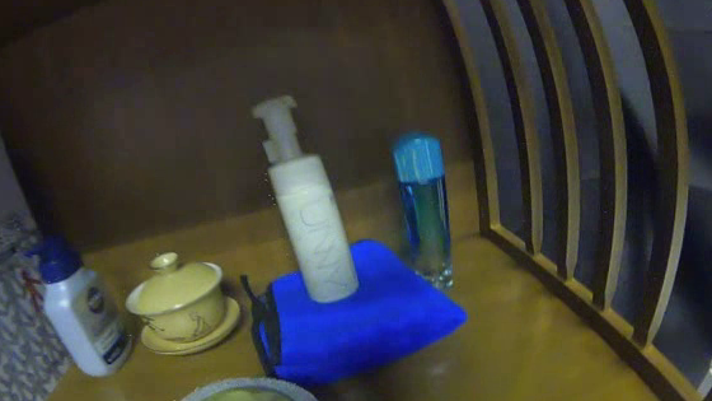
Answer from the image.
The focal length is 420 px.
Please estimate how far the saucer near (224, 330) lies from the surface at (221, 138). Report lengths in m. roughly 0.195 metres
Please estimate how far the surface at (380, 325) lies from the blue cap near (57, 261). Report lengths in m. roughly 0.244 metres
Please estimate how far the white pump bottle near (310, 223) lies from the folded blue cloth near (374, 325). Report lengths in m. roughly 0.099 metres
